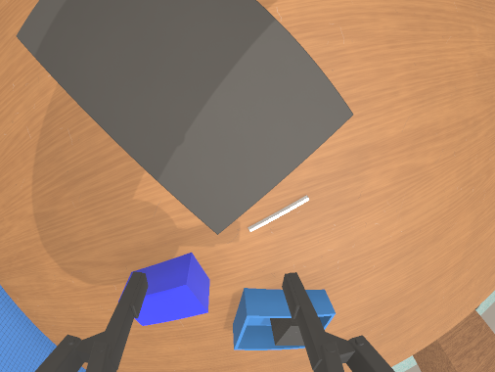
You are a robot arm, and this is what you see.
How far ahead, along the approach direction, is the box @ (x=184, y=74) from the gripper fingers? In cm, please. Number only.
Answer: 2.3
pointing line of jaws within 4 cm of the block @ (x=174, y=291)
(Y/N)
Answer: N.
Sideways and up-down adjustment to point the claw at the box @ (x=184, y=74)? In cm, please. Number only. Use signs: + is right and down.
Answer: (-1.5, -10.9)
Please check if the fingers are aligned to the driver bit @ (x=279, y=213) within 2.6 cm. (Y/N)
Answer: N.
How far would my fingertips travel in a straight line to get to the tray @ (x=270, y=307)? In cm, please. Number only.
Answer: 14.0
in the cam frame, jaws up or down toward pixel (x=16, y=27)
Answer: up
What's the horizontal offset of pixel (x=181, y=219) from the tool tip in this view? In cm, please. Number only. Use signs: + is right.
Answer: -3.2
